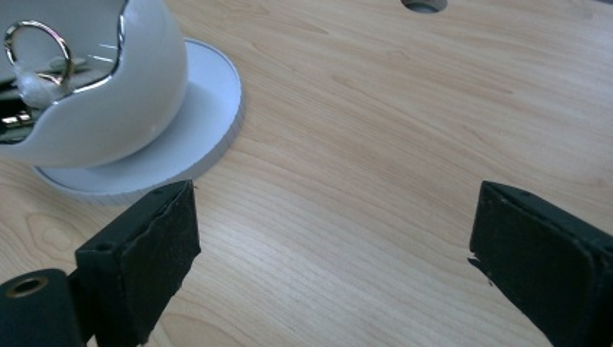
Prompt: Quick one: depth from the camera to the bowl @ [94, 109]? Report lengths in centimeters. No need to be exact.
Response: Roughly 16 cm.

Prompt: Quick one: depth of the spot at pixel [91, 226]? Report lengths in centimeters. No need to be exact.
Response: Roughly 21 cm.

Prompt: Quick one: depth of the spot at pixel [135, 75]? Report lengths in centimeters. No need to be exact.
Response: Roughly 16 cm.

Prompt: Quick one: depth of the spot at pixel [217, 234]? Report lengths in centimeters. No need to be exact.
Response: Roughly 21 cm.

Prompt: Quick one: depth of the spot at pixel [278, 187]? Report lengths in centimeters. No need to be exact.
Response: Roughly 22 cm.

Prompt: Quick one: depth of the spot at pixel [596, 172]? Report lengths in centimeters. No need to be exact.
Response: Roughly 22 cm.

